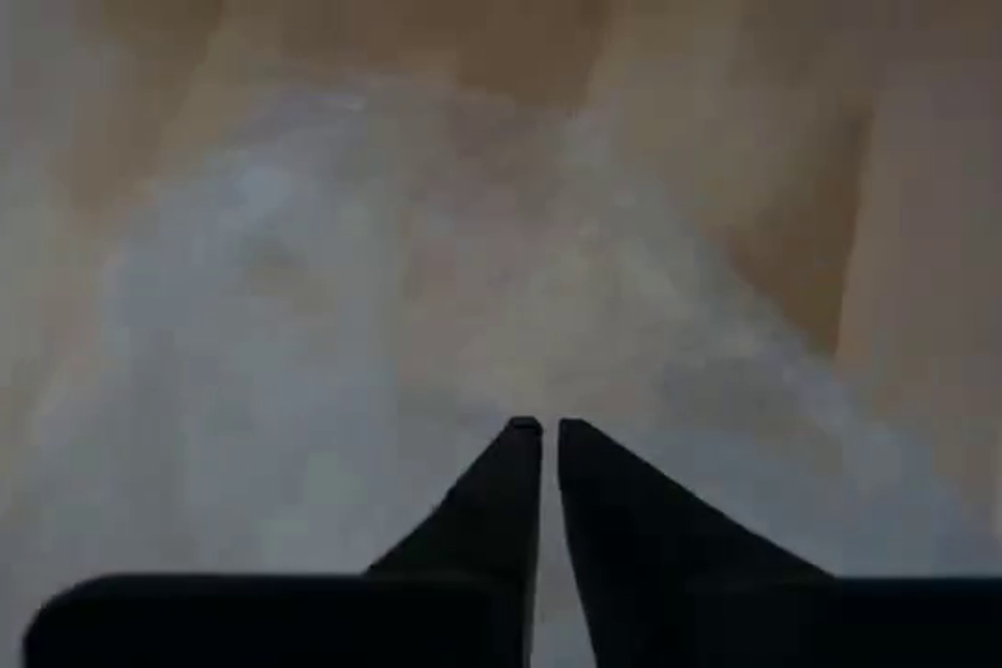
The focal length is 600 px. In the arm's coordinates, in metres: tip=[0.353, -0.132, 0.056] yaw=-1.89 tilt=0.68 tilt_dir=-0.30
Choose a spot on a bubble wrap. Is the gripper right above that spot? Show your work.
Bubble wrap: pixel (531, 401)
Spot straight below the gripper: (532, 474)
Gap right in the image ≈ 0.000 m
Gap up in the image ≈ 0.020 m
Image right, in the arm's axes = (cos(yaw), sin(yaw)) = (cos(-1.89), sin(-1.89)) = (-0.314, -0.949)
Image up, in the arm's axes = (-sin(yaw), cos(yaw)) = (0.949, -0.314)
Move = gap right · image right + gap up · image up = 0.000 · (-0.314, -0.949) + 0.020 · (0.949, -0.314) = (0.019, -0.006) m
Goal = tip + move = (0.353, -0.132) + (0.019, -0.006) = (0.372, -0.138) m
Length of the move = √(0.019² + (-0.006)²) = 0.01992 m
Lined up (within 0.02 m)? 0.01992 < 0.02, so yes
